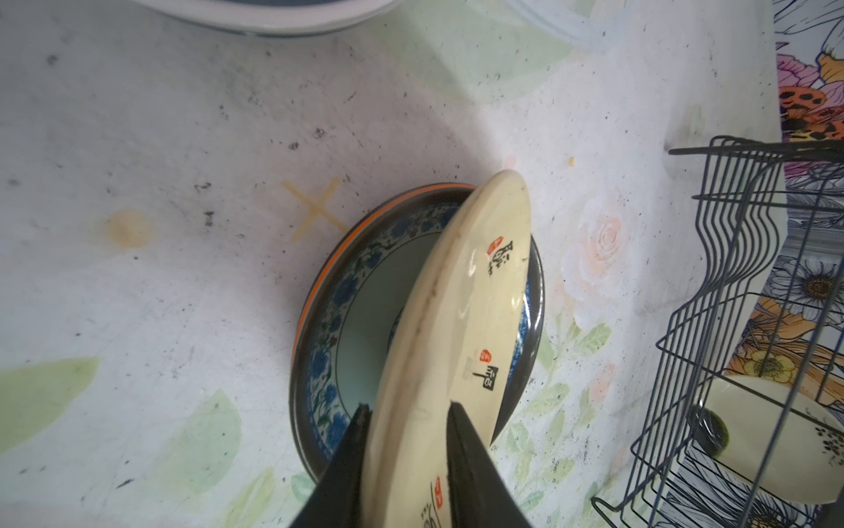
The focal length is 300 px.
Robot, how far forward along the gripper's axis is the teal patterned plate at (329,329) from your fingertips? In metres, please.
approx. 0.03 m

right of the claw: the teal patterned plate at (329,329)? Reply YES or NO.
NO

